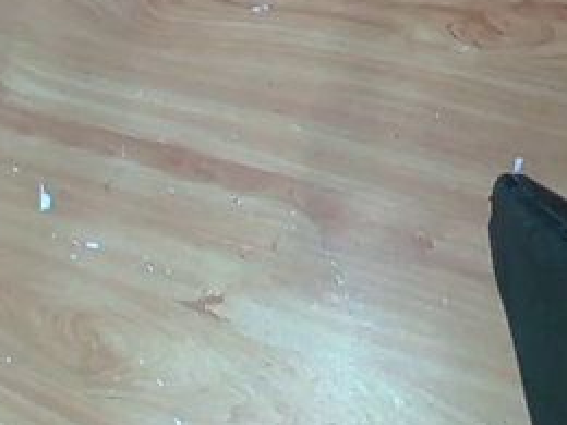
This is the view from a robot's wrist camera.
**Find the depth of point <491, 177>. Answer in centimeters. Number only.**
37.1

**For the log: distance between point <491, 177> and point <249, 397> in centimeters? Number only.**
15.1

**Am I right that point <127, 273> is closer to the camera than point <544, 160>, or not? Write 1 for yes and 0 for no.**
0

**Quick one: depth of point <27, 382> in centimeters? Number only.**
46.3

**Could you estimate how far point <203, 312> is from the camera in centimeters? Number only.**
42.3

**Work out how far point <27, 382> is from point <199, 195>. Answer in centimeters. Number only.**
13.9

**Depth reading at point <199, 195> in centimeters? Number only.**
42.9

